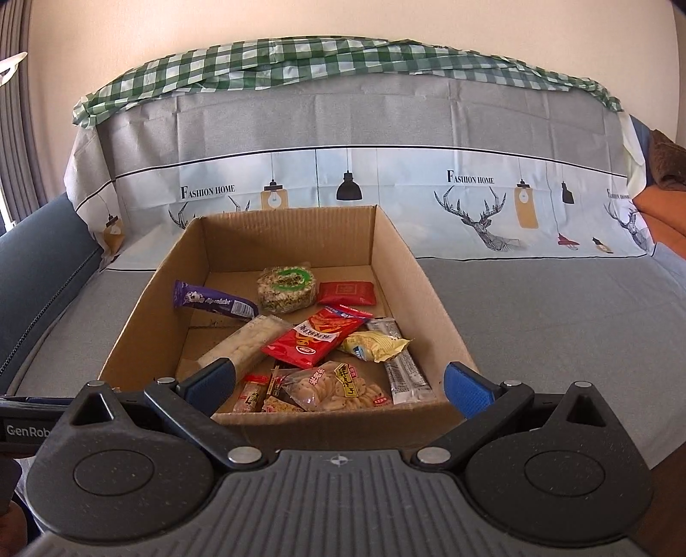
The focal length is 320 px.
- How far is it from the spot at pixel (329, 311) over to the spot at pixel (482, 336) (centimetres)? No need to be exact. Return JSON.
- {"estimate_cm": 22}
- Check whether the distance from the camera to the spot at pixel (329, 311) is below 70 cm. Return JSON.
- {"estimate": true}
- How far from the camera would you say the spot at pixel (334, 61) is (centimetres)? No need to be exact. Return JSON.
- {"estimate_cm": 58}
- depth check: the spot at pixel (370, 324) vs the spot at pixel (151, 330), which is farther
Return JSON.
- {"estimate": "spot at pixel (370, 324)"}
